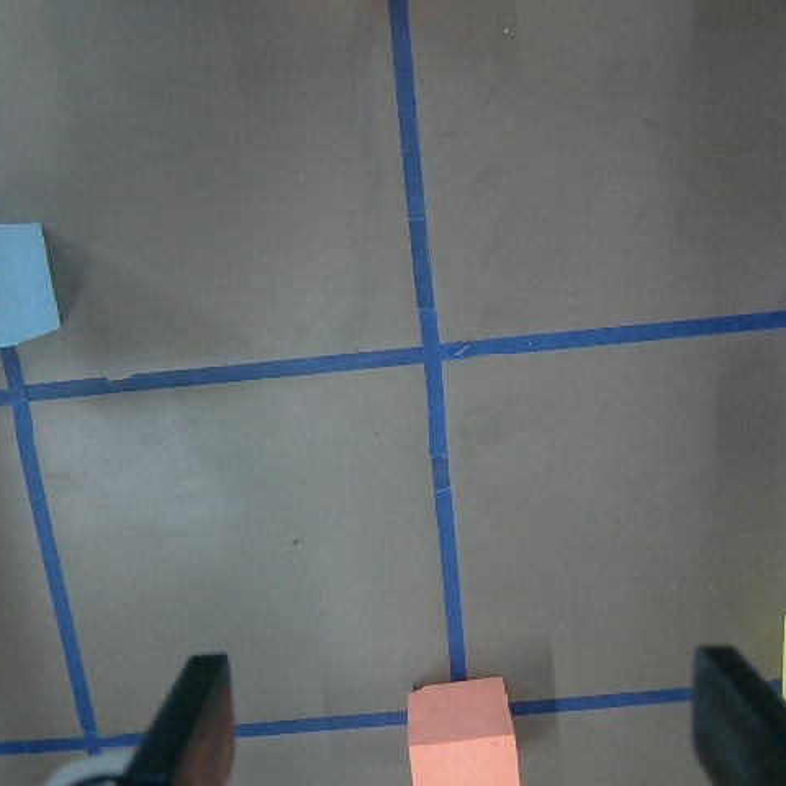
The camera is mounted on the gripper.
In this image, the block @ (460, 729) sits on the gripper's right.
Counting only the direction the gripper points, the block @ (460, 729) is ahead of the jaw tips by 0.26 m.
